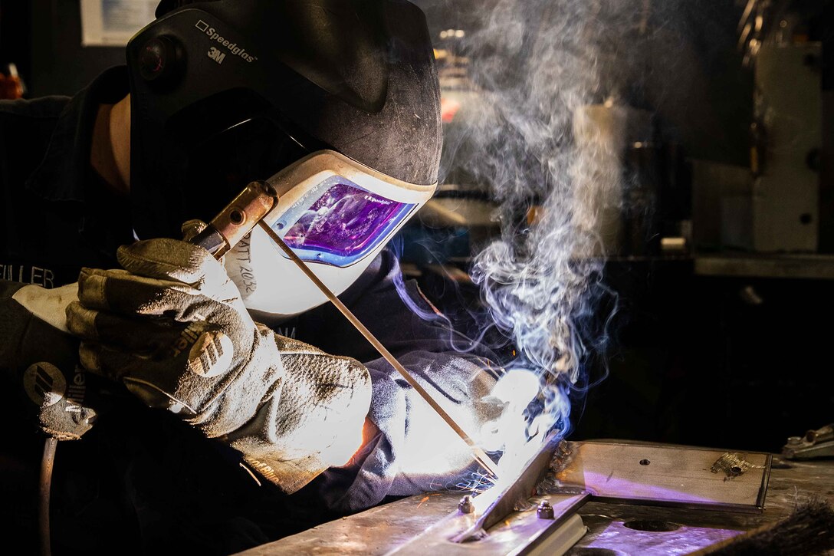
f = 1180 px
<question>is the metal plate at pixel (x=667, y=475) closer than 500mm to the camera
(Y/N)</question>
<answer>N</answer>
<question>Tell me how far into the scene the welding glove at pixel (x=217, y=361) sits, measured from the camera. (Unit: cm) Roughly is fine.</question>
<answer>84</answer>
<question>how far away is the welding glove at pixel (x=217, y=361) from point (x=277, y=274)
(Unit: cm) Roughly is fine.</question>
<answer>17</answer>
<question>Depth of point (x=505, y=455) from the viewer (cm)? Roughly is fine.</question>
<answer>101</answer>
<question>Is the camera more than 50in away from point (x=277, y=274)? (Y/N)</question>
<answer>N</answer>
